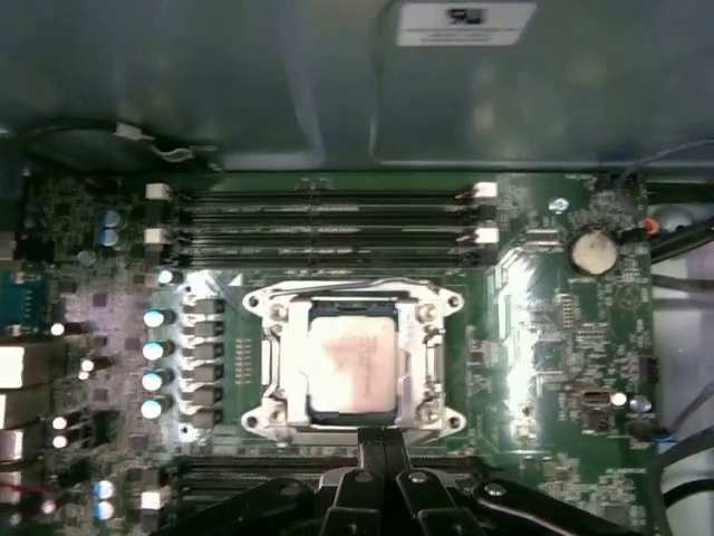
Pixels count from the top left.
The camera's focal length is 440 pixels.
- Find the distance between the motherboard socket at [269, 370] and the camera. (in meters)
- The motherboard socket at [269, 370] sits about 0.204m away.
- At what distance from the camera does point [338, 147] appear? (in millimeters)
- 192mm or so.
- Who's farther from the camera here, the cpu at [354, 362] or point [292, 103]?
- The farther one is the cpu at [354, 362].
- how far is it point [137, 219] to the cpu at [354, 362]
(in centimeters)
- Approximately 12.5cm.
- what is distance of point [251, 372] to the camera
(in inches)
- 8.2in or so.
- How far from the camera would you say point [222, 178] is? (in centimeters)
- Roughly 21.3cm.
